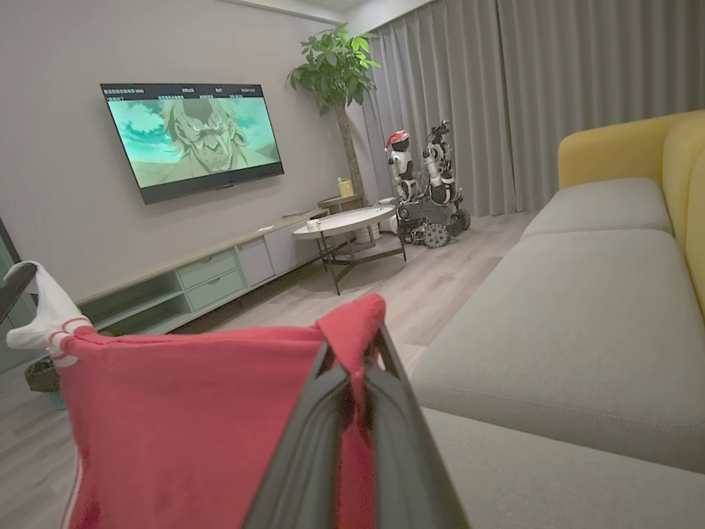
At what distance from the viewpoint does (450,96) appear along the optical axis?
3.620 metres

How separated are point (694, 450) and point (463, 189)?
11.461 ft

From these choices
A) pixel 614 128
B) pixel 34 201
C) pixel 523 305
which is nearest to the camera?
pixel 523 305

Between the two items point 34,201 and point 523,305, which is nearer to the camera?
point 523,305

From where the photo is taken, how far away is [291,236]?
2.855 metres

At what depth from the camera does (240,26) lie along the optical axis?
9.825ft

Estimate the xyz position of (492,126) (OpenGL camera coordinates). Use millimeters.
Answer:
(1301, 1282, -3461)

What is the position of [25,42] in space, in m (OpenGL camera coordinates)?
(-1.722, 1.174, -1.924)

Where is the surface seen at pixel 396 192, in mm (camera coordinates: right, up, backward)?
(464, 751, -3918)

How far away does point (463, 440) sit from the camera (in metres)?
0.542

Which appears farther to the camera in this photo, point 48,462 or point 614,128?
point 614,128

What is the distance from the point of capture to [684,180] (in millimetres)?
1266

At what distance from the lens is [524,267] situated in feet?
3.946

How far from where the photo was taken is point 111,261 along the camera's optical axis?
2.197 metres

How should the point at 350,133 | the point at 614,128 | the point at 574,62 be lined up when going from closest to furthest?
1. the point at 614,128
2. the point at 574,62
3. the point at 350,133

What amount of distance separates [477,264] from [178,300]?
1937mm

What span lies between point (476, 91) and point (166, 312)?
10.572 ft

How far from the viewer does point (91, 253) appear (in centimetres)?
211.4

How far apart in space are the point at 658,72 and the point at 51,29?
3.952m

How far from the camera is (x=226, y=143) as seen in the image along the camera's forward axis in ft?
9.096

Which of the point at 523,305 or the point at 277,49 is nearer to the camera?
the point at 523,305

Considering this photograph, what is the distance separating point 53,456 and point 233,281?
1.339 m

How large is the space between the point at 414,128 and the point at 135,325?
10.456 ft
